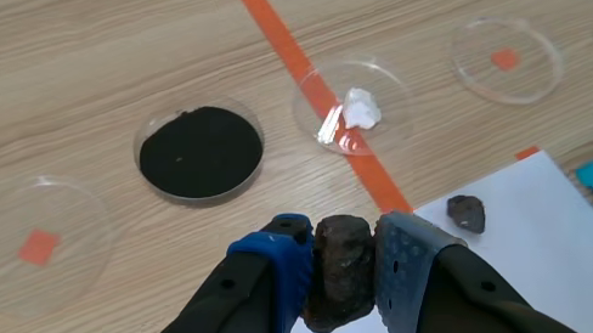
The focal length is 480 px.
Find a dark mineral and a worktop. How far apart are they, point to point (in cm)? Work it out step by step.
Dark mineral: pixel (338, 283), depth ~ 13.2 cm
Worktop: pixel (52, 57), depth ~ 35.8 cm
Gap across the image ~ 24.7 cm
Depth gap = 35.8 - 13.2 = 22.6 cm
Distance = sqrt(gap across the image**2 + depth gap**2) = sqrt(24.7**2 + 22.6**2) = 33.5 cm
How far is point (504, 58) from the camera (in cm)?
38.6
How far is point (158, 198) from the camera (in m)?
0.311
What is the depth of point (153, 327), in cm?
27.4
